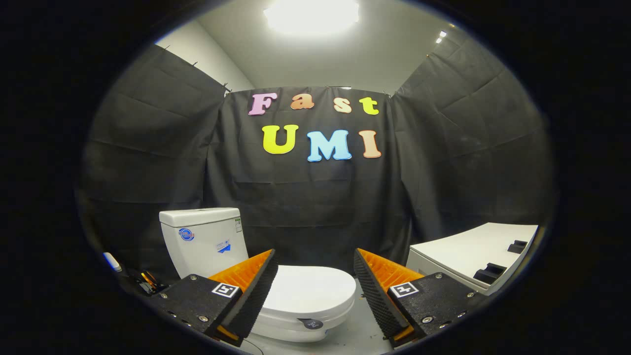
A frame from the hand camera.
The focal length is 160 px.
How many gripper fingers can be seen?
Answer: Two fingers.
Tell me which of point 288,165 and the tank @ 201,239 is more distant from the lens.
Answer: point 288,165
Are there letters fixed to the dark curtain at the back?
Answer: Yes, colourful letters are fixed to the dark curtain.
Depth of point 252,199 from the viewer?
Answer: about 118.2 cm
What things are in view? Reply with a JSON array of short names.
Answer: ["toilet", "dark curtains", "colourful letters", "ceiling light", "gripper fingers", "white surface on the right"]
